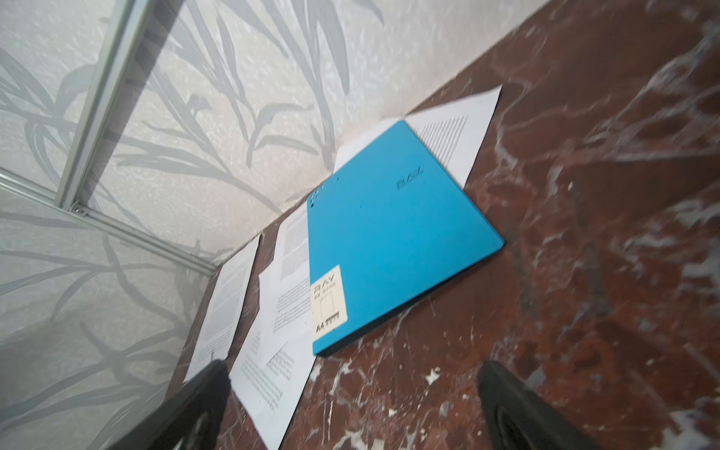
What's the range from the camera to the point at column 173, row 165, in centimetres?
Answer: 59cm
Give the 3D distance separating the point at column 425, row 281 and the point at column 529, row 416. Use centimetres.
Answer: 19cm
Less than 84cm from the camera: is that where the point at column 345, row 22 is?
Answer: yes
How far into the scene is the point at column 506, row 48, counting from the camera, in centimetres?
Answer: 36cm
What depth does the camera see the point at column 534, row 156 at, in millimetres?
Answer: 252mm
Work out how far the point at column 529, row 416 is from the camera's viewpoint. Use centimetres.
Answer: 7cm
